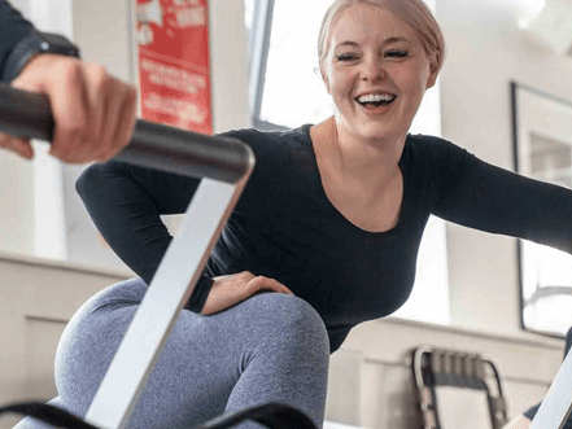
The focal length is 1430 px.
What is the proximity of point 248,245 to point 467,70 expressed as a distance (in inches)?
197

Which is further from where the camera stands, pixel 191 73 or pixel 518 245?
pixel 518 245

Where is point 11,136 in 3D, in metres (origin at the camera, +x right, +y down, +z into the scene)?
(-0.18, -0.05, 0.92)

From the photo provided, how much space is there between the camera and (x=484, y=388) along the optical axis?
6163mm

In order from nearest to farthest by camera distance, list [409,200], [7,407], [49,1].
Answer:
[7,407], [409,200], [49,1]

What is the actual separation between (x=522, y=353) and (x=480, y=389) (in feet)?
1.90

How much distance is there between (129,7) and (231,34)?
2.03 feet

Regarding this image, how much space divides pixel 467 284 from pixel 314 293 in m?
4.79

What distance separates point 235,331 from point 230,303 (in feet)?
0.15

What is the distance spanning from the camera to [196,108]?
16.8 ft

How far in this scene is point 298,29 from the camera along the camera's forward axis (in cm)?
629

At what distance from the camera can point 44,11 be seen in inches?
182

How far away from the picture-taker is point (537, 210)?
1.95 m

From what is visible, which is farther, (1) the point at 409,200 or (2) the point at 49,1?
(2) the point at 49,1

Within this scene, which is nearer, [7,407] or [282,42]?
[7,407]

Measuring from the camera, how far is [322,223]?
1.76 m

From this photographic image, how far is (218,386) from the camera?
59.5 inches

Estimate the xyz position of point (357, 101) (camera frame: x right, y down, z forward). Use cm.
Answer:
(9, -15, 190)

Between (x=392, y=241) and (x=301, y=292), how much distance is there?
0.14m

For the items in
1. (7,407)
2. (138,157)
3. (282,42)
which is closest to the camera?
(7,407)

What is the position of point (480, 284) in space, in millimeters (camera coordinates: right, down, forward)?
(893, 322, 6553)

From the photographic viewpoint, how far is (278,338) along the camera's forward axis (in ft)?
4.76

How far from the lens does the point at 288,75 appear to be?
20.3 ft
